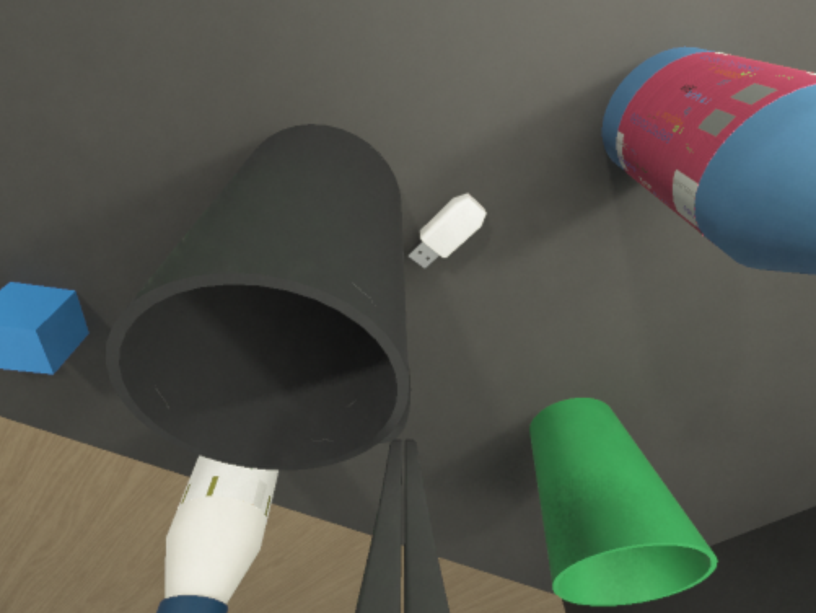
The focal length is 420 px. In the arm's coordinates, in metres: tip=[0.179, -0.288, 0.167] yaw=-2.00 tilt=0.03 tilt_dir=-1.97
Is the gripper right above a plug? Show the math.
Plug: at (448, 230)
Going straight down, the gripper lands at: (398, 231)
Gap right in the image: about 0.025 m
Gap up in the image: about 0.006 m
Image right, in the arm's axes = (cos(yaw), sin(yaw)) = (cos(-2.00), sin(-2.00)) = (-0.416, -0.909)
Image up, in the arm's axes = (-sin(yaw), cos(yaw)) = (0.909, -0.416)
Move = gap right * image right + gap up * image up = 0.025 * (-0.416, -0.909) + 0.006 * (0.909, -0.416) = (-0.005, -0.025) m
New position = tip + move = (0.179, -0.288) + (-0.005, -0.025) = (0.174, -0.313) m
Distance to move = sqrt((-0.005)^2 + (-0.025)^2) = 0.025 m
Lined up (within 0.02 m)? 0.025 >= 0.02, so no
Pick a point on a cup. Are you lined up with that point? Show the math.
Cup: at (609, 512)
Going straight down, the gripper lands at: (398, 231)
Gap right in the image: about 0.112 m
Gap up in the image: about -0.126 m
Image right, in the arm's axes = (cos(yaw), sin(yaw)) = (cos(-2.00), sin(-2.00)) = (-0.416, -0.909)
Image up, in the arm's axes = (-sin(yaw), cos(yaw)) = (0.909, -0.416)
Move = gap right * image right + gap up * image up = 0.112 * (-0.416, -0.909) + (-0.126) * (0.909, -0.416) = (-0.161, -0.049) m
New position = tip + move = (0.179, -0.288) + (-0.161, -0.049) = (0.018, -0.337) m
Distance to move = sqrt((-0.161)^2 + (-0.049)^2) = 0.168 m
Lined up (within 0.02 m)? 0.168 >= 0.02, so no
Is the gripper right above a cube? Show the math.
Cube: at (26, 328)
Going straight down, the gripper lands at: (398, 231)
Gap right in the image: about -0.178 m
Gap up in the image: about -0.035 m
Image right, in the arm's axes = (cos(yaw), sin(yaw)) = (cos(-2.00), sin(-2.00)) = (-0.416, -0.909)
Image up, in the arm's axes = (-sin(yaw), cos(yaw)) = (0.909, -0.416)
Move = gap right * image right + gap up * image up = -0.178 * (-0.416, -0.909) + (-0.035) * (0.909, -0.416) = (0.042, 0.176) m
New position = tip + move = (0.179, -0.288) + (0.042, 0.176) = (0.221, -0.112) m
Distance to move = sqrt(0.042^2 + 0.176^2) = 0.181 m
Lined up (within 0.02 m)? 0.181 >= 0.02, so no
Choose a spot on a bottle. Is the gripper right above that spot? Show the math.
Bottle: at (784, 168)
Going straight down, the gripper lands at: (398, 231)
Gap right in the image: about 0.095 m
Gap up in the image: about 0.066 m
Image right, in the arm's axes = (cos(yaw), sin(yaw)) = (cos(-2.00), sin(-2.00)) = (-0.416, -0.909)
Image up, in the arm's axes = (-sin(yaw), cos(yaw)) = (0.909, -0.416)
Move = gap right * image right + gap up * image up = 0.095 * (-0.416, -0.909) + 0.066 * (0.909, -0.416) = (0.020, -0.114) m
New position = tip + move = (0.179, -0.288) + (0.020, -0.114) = (0.199, -0.402) m
Distance to move = sqrt(0.020^2 + (-0.114)^2) = 0.116 m
Lined up (within 0.02 m)? 0.116 >= 0.02, so no
